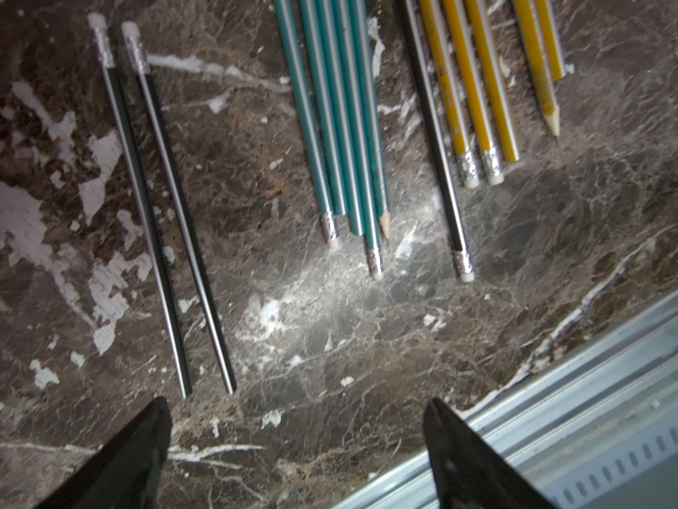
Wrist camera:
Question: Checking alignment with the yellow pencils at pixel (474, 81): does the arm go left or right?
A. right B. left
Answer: A

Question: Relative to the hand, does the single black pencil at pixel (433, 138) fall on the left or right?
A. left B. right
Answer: B

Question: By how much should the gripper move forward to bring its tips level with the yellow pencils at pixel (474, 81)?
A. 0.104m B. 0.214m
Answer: A

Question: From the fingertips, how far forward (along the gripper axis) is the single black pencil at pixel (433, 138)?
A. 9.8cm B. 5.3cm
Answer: A

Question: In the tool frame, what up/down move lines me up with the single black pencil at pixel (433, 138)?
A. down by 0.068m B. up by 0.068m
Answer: B

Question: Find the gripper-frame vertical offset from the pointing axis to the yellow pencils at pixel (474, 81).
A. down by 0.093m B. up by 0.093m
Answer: B

